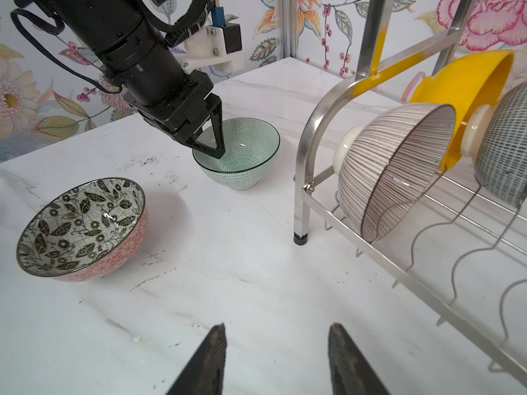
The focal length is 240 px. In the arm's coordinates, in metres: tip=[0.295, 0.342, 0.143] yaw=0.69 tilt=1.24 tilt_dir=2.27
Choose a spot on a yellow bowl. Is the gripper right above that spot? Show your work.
Yellow bowl: pixel (468, 84)
Going straight down, the gripper lands at: (280, 392)
Gap right in the picture ≈ 0.171 m
Gap up in the picture ≈ 0.177 m
Picture right, in the arm's axes = (cos(yaw), sin(yaw)) = (cos(0.69), sin(0.69)) = (0.771, 0.637)
Picture up, in the arm's axes = (-sin(yaw), cos(yaw)) = (-0.637, 0.771)
Move = gap right · picture right + gap up · picture up = 0.171 · (0.771, 0.637) + 0.177 · (-0.637, 0.771) = (0.019, 0.245) m
Goal = tip + move = (0.295, 0.342) + (0.019, 0.245) = (0.314, 0.587) m
Length of the move = √(0.019² + 0.245²) = 0.246 m
Lined up (within 0.02 m)? 0.246 ≥ 0.02, so no
